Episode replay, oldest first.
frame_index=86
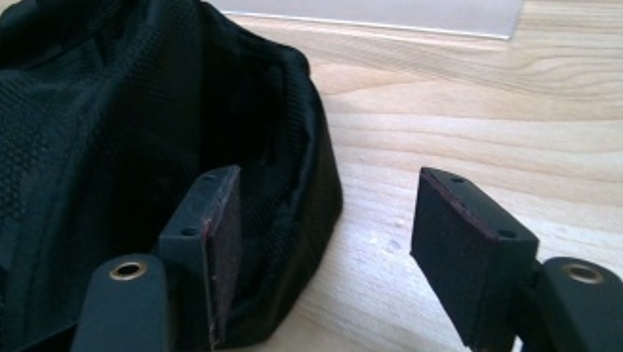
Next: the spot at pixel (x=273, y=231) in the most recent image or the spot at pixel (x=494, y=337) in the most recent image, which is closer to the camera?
spot at pixel (x=494, y=337) in the most recent image

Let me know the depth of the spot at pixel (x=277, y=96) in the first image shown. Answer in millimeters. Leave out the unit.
154

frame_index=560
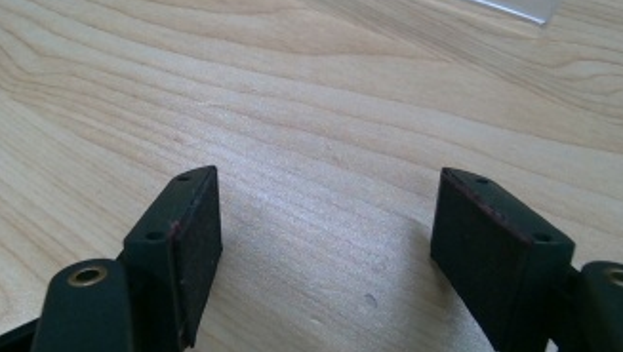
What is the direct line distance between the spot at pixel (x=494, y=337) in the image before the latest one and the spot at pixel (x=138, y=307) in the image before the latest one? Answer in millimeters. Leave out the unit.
61

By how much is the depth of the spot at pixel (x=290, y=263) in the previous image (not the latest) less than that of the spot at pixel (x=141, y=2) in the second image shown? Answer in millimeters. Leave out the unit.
28

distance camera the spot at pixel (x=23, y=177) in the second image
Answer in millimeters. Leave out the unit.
112

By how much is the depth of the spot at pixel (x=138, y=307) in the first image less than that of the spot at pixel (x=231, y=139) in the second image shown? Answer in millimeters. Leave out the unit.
65

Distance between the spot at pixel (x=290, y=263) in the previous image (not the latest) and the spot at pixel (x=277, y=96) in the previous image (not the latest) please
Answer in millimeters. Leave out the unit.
65

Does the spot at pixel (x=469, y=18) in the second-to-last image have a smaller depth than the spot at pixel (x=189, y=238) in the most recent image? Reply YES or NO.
NO.

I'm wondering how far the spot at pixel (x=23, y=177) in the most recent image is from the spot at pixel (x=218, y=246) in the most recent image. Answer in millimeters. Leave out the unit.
63

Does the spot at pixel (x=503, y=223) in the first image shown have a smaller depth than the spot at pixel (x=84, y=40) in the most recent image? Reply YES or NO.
YES.

